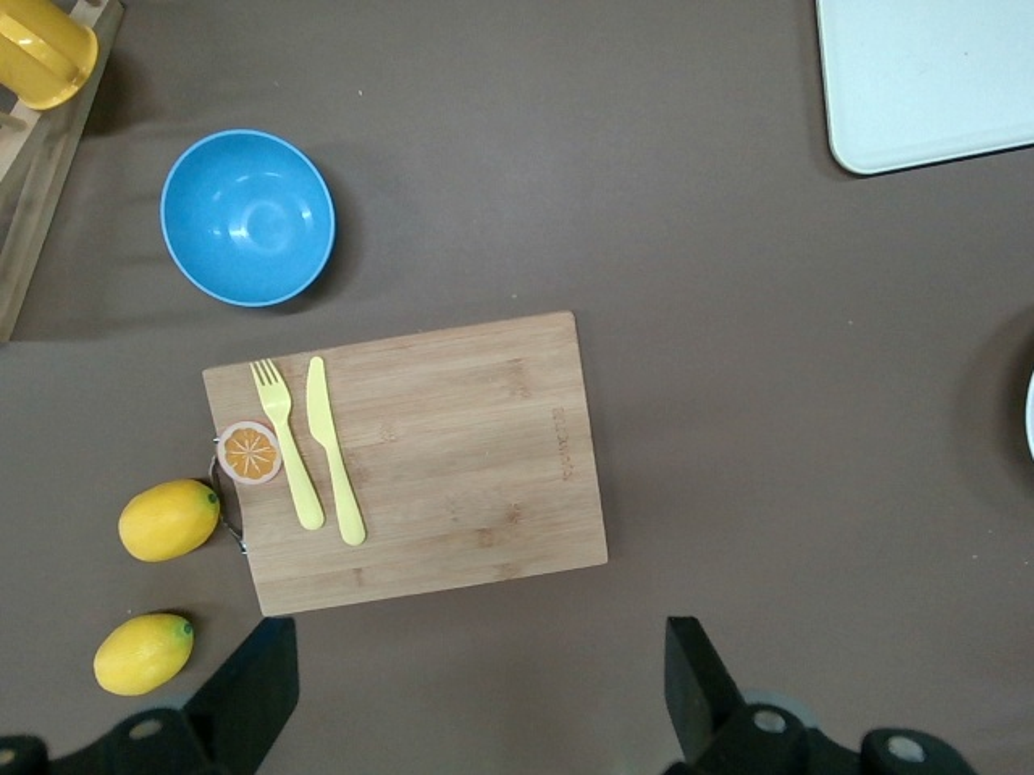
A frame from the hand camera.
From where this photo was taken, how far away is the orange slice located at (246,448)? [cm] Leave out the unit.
55.2
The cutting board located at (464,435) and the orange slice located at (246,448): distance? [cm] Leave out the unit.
19.3
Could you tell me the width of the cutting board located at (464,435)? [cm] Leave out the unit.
32.3
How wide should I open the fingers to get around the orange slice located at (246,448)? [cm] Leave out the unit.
5.6
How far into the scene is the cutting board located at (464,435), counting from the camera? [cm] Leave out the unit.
56.0
